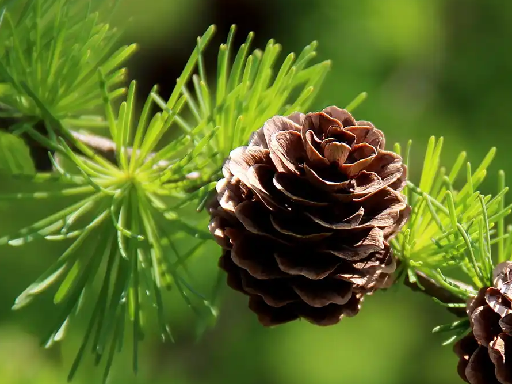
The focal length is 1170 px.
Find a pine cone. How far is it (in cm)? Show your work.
Location: (309, 215)
Edge pixels: (275, 323), (342, 109)
Apparent size = √((342 − 275)² + (323 − 109)²) = 224 px
Physical size ≈ 2.9 cm
Depth = focal length × physical size ÷ apparent size = 1170 × 2.9 ÷ 224 = 15.1 cm
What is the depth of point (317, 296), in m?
0.150
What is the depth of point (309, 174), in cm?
15.1
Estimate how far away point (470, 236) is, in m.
0.158
